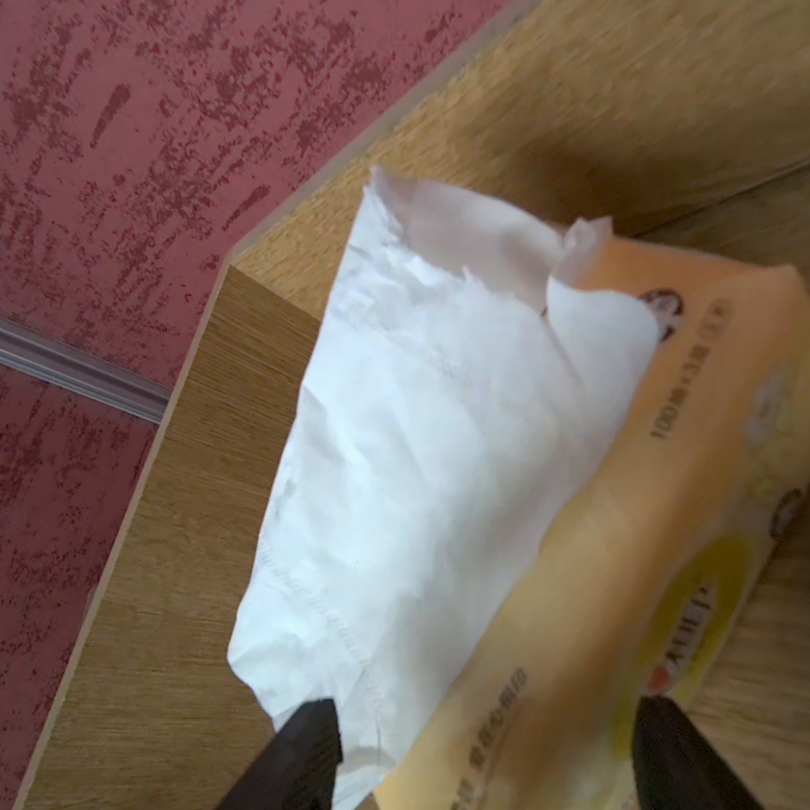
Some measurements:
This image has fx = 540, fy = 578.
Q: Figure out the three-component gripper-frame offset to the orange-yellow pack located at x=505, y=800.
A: 0.4 cm right / 0.6 cm down / 0.7 cm back
